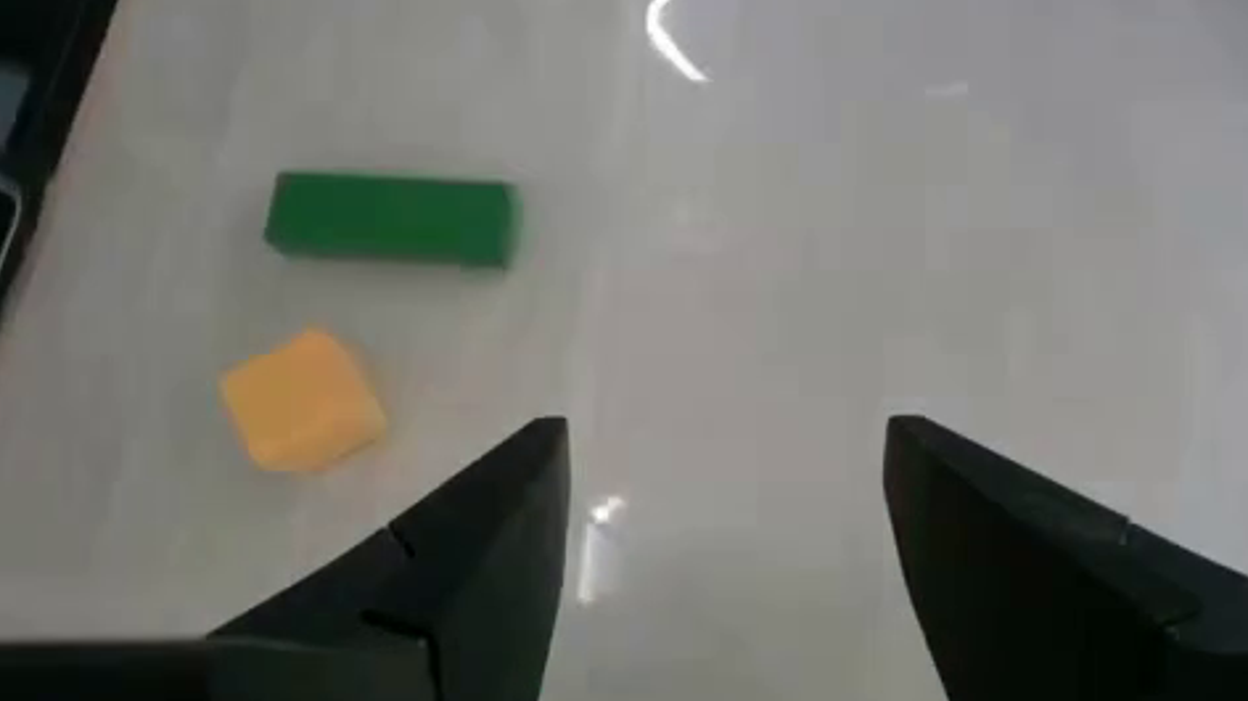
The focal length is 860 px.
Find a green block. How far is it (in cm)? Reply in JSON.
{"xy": [345, 215], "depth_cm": 26.0}
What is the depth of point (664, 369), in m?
0.258
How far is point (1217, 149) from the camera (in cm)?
27.4
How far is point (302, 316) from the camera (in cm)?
26.7
